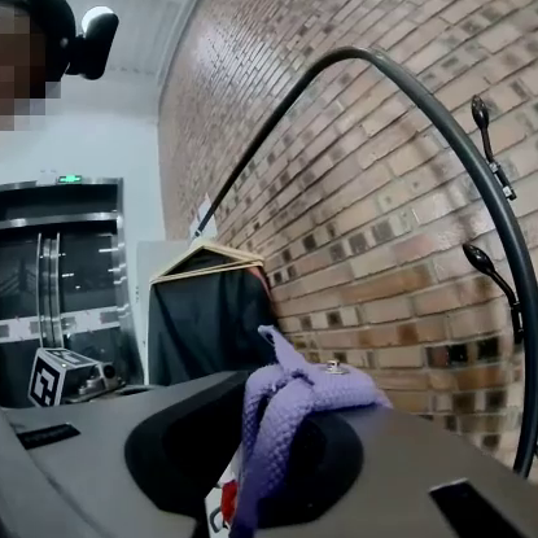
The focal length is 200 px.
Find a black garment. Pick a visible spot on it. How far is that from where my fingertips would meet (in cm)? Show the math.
Where the fingertips would meet: at (240, 360), depth ≈ 10.7 cm
Black garment: at (201, 318), depth ≈ 68.8 cm
Forward = object depth - fingertip depth = 68.8 - 10.7 = 58.1 cm
Right of the fingertips ≈ -17.9 cm
Down from the fingertips ≈ 12.7 cm
Total distance = sqrt(forward^2 + right^2 + down^2) = sqrt(58.1^2 + (-17.9)^2 + 12.7^2) = 62.1 cm
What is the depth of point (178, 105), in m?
1.786
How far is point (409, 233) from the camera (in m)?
0.364
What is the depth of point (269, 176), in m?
0.724
